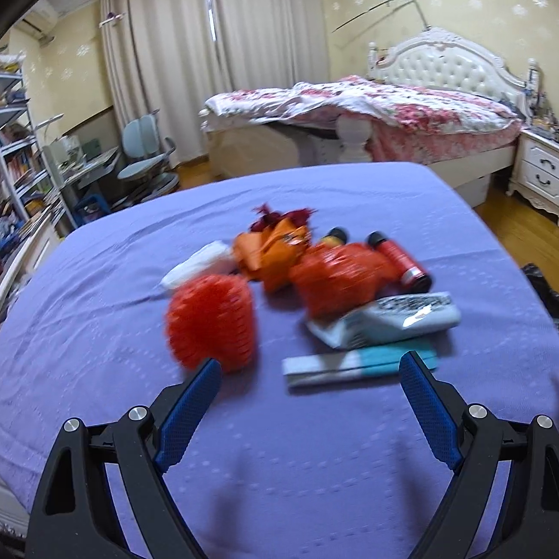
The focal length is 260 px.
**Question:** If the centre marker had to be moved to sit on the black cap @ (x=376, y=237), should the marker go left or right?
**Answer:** right

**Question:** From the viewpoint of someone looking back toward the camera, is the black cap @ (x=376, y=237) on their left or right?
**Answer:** left

